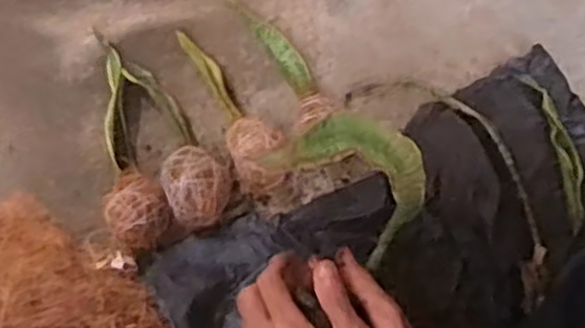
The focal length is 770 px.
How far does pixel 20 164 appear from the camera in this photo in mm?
923

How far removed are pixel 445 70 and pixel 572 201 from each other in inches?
8.90

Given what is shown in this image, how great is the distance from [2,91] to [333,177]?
0.440m

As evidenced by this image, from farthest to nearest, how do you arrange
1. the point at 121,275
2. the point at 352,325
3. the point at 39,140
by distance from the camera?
1. the point at 39,140
2. the point at 121,275
3. the point at 352,325

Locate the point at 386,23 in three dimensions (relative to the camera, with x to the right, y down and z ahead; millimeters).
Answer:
(124, -186, 1013)

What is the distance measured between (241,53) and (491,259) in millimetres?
425

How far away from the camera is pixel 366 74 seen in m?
0.964

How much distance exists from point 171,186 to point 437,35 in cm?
40.4

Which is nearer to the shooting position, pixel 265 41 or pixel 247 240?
pixel 247 240

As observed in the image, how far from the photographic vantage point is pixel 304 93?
36.74 inches

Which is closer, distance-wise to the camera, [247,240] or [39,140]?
[247,240]

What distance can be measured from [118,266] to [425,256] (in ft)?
1.075

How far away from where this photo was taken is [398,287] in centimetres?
79.4

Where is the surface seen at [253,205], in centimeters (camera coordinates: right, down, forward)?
(-4.5, 4.9, 89.2)

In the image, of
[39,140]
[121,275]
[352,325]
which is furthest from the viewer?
[39,140]

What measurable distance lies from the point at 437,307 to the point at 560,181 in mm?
214

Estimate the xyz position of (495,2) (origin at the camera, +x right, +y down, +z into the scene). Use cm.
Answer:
(26.7, -21.3, 100.4)

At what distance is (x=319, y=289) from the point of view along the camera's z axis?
0.494m

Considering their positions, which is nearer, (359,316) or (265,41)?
(359,316)

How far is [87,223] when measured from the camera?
0.864 metres

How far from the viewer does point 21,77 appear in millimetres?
1000

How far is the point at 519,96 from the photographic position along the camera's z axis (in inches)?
35.85

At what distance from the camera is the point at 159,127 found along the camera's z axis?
36.78 inches
